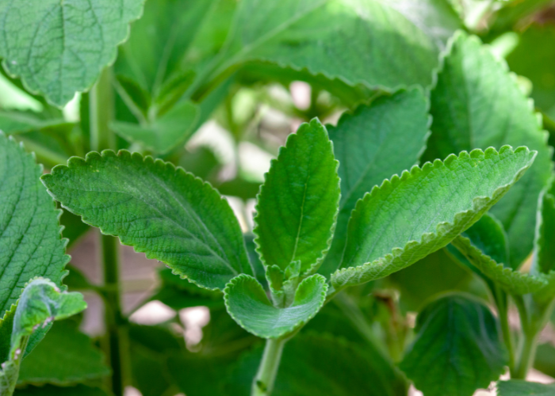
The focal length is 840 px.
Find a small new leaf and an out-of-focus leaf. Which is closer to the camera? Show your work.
Small new leaf: pixel (155, 212), depth ≈ 21.6 cm
Out-of-focus leaf: pixel (374, 154), depth ≈ 26.0 cm
Comparison: 21.6 < 26.0
Answer: small new leaf
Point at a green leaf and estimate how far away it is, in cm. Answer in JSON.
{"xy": [487, 124], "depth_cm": 27.5}
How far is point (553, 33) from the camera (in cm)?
38.6
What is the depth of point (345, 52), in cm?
29.1
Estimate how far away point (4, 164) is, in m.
0.231
